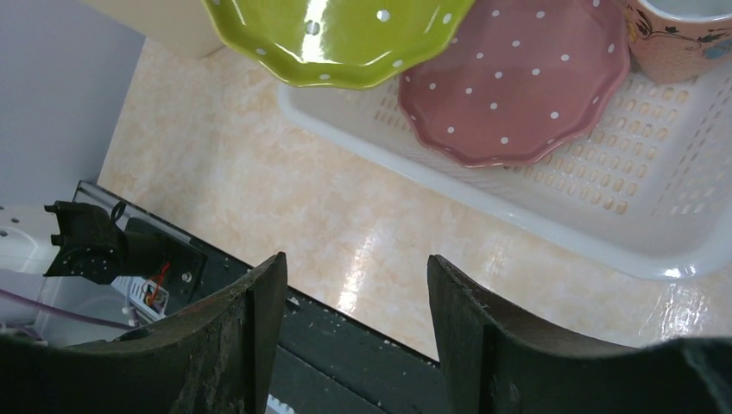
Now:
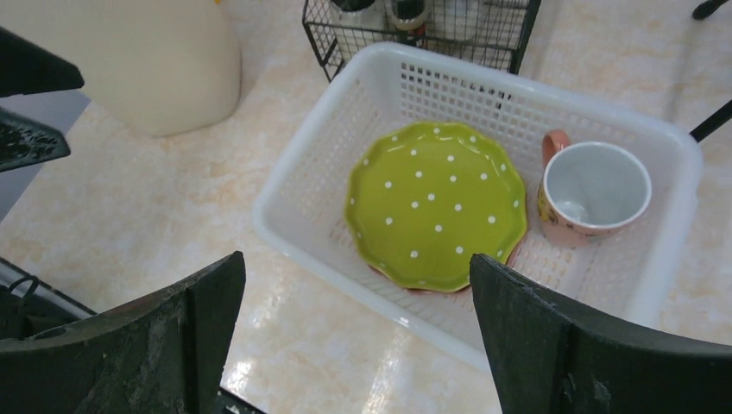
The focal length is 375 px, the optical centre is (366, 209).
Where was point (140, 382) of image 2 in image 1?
on the gripper
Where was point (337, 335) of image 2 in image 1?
[382, 222]
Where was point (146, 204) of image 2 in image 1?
[201, 125]
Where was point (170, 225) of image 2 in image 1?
[222, 140]
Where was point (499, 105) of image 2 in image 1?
out of view
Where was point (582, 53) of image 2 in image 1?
out of view
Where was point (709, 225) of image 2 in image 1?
out of view
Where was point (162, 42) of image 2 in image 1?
out of view
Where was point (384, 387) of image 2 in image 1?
hidden
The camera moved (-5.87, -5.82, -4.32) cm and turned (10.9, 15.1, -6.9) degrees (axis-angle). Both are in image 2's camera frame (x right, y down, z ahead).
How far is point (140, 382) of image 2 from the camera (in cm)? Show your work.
In image 1: it moves with the camera, so can't triangulate
Depth ~ 7.9 cm
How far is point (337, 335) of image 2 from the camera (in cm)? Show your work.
In image 1: (382, 222)
Lens distortion: small
With the camera's turn undone = (382, 222) rotated by (-10.9, -15.1, 6.9) degrees = (275, 292)
Parallax in x = 275 - 337 = -62 px
Pixels from centre = 275 - 366 = -91 px
Depth = (focal length * move right - pixels from centre * move ahead) / parallax = (375 * (-5.87) - (-91) * (-4.32)) / (-62) = (-2201.25 - 393.12) / (-62) = -2594.37 / (-62) = 41.8 cm
